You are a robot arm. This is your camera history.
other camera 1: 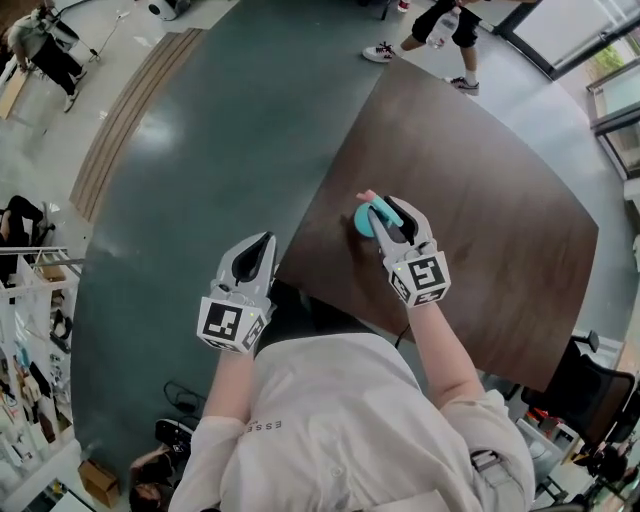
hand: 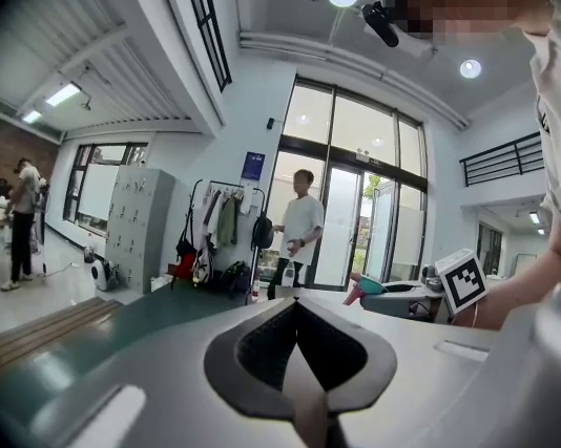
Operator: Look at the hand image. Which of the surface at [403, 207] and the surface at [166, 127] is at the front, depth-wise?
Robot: It looks like the surface at [166, 127] is nearer.
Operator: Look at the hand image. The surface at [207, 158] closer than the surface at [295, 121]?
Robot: yes
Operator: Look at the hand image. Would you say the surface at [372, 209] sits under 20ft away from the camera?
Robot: yes
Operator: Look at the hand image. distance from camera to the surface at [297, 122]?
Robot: 8.8ft or so.
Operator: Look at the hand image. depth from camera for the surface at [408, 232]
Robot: Depth: 8.9ft.
